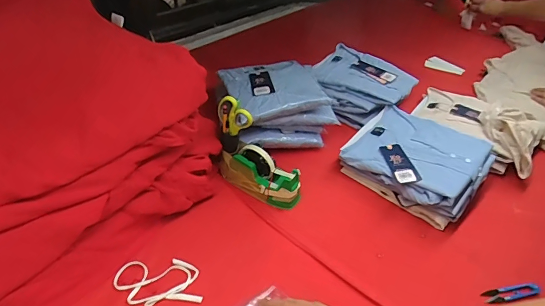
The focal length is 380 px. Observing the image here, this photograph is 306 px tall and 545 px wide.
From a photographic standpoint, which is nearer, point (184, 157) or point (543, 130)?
point (184, 157)

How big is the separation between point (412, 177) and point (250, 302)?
1.282 feet

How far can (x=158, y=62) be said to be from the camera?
25.43 inches

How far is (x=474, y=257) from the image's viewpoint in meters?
0.719

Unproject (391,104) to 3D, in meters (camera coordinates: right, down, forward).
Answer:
(0.294, -0.120, 0.952)

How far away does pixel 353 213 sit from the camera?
782 mm

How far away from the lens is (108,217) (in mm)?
632

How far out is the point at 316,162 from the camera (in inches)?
35.00

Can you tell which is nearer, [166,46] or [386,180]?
[166,46]

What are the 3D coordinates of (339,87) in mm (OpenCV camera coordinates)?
(173, -172, 1002)

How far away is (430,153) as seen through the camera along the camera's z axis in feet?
2.648

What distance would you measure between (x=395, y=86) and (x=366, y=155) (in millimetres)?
277

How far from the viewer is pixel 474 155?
789 millimetres

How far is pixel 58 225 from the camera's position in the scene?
56.8 cm

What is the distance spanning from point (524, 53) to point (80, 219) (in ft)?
4.996

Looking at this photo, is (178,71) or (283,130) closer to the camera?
(178,71)

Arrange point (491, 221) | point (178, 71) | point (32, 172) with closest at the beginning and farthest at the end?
point (32, 172), point (178, 71), point (491, 221)

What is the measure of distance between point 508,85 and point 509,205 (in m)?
0.627

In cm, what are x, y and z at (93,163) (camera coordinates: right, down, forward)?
(-27.1, 1.6, 58.3)

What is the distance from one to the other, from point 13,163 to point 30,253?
132 millimetres

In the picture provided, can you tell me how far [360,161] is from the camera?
0.823 meters

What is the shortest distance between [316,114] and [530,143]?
0.519 meters

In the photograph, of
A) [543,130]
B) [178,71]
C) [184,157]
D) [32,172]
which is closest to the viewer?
[32,172]
